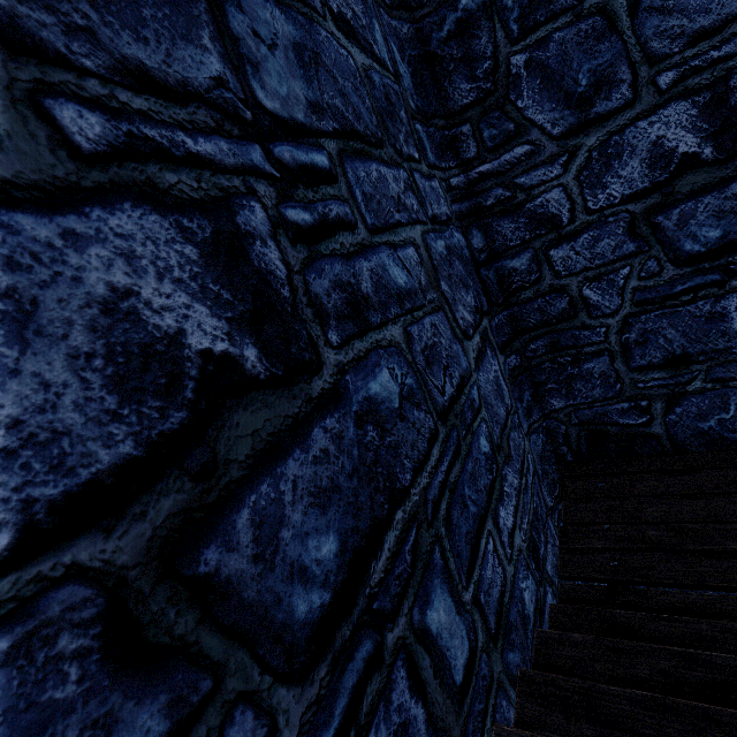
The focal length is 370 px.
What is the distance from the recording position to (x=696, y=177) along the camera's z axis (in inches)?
109

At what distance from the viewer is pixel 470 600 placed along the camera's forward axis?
1740mm

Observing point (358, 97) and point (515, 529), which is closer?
point (358, 97)

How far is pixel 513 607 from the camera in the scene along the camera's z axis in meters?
2.17

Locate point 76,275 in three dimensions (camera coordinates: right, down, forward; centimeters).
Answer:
(-56, -18, 70)

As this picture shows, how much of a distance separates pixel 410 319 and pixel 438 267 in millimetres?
741

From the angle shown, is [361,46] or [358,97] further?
[361,46]

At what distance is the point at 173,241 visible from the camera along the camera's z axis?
89 centimetres

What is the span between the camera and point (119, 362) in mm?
727

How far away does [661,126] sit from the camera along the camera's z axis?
2.75 m

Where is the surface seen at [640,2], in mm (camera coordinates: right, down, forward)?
(1903, -2554, 2574)

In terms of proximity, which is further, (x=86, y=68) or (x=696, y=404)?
(x=696, y=404)

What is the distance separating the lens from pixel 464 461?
208 centimetres

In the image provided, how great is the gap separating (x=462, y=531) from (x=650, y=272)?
280cm

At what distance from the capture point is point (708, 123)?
2643 millimetres

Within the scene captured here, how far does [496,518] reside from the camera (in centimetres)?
229

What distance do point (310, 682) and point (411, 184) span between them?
2520 millimetres

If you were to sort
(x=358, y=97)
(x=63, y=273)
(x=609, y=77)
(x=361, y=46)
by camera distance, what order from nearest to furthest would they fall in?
(x=63, y=273) → (x=358, y=97) → (x=361, y=46) → (x=609, y=77)

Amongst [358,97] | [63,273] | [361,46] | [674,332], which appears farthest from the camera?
[674,332]

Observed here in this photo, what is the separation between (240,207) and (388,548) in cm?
122

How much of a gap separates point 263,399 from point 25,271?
537 mm

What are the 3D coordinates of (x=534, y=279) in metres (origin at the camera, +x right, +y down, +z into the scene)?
(1.58, -0.85, 3.50)

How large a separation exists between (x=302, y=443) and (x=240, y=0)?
159cm
